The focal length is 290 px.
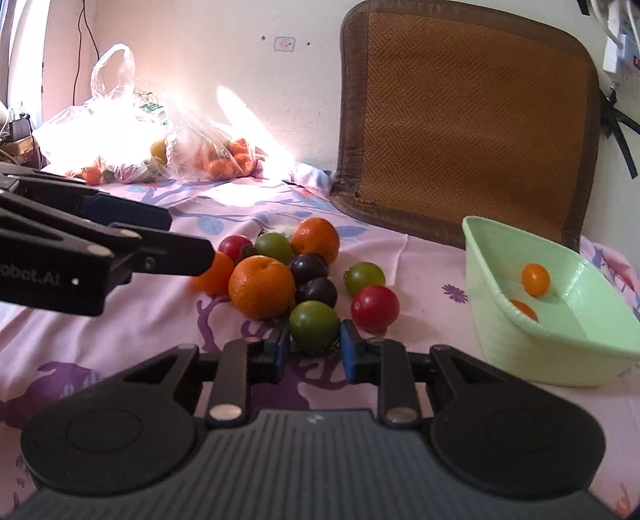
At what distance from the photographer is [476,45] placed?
269 mm

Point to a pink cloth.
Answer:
[420, 264]

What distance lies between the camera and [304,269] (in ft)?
0.661

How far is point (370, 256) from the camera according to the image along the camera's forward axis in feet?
0.873

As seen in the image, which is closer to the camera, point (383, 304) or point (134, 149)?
point (383, 304)

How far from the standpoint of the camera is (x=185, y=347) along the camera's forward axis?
0.086 meters

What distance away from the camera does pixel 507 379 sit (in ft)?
0.202

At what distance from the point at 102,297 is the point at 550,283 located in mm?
361

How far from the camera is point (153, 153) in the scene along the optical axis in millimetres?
378

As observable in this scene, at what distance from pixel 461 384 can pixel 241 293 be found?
13.6 cm

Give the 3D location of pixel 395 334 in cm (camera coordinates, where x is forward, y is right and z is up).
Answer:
(18.4, 5.4, -5.0)

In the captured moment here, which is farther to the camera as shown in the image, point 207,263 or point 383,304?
point 383,304

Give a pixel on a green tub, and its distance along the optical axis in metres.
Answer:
(532, 340), 0.126 metres

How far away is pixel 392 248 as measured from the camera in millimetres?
284

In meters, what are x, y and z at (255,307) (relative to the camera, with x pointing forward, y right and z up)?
(0.173, -0.034, -0.030)

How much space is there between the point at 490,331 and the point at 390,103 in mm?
322

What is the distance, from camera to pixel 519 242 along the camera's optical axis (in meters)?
0.252

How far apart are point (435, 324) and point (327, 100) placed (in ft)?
1.148

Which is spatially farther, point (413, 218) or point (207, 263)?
point (413, 218)

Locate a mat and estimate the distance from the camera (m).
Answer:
[468,116], 0.322 m
